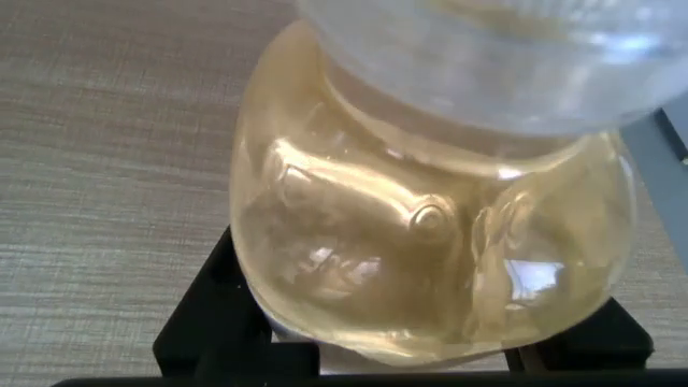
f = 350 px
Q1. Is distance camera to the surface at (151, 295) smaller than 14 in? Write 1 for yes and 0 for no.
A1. 1

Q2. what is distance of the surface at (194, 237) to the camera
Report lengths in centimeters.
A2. 18.1

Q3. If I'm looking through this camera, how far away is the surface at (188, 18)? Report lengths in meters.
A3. 0.240

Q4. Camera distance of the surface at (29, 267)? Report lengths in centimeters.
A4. 15.8

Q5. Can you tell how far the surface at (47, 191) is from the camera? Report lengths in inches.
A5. 6.8

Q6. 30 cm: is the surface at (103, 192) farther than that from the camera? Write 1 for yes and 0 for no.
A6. 0

